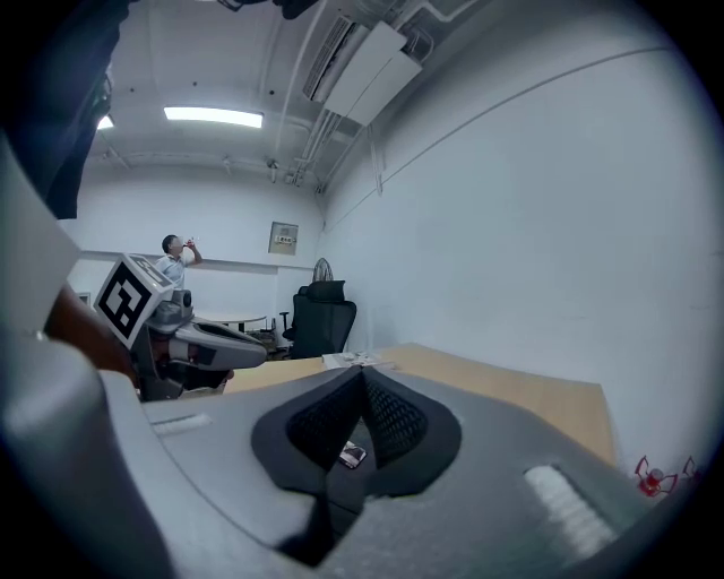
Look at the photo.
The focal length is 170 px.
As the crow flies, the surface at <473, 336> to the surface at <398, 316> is 0.55 m.
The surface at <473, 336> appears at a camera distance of 0.72 m.
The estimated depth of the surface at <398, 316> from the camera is 1.20 m.
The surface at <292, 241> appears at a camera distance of 2.71 m.
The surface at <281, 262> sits 2.62 m from the camera.
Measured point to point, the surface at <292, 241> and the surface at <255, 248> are 0.61 m apart.
